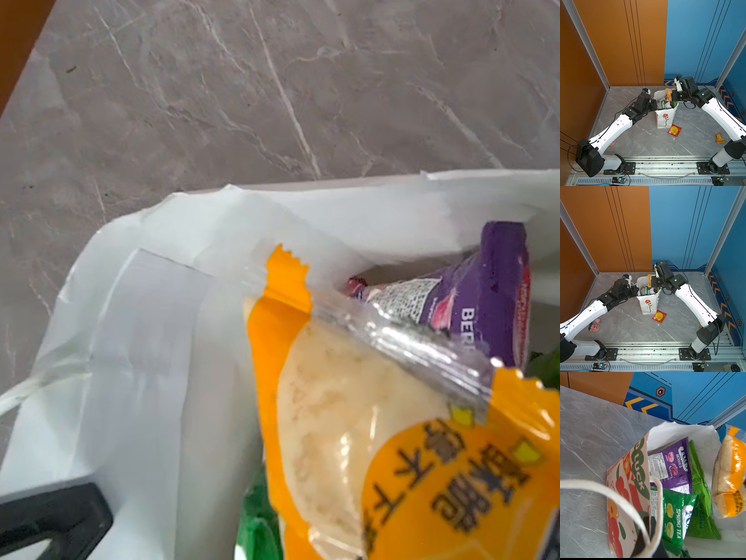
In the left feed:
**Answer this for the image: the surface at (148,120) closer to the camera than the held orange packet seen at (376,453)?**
No.

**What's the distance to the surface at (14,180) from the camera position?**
From where the picture was taken, the surface at (14,180) is about 63.9 centimeters away.

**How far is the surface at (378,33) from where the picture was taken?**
The estimated depth of the surface at (378,33) from the camera is 49.0 centimeters.

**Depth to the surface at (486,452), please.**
From where the picture was taken, the surface at (486,452) is about 8.4 centimeters away.

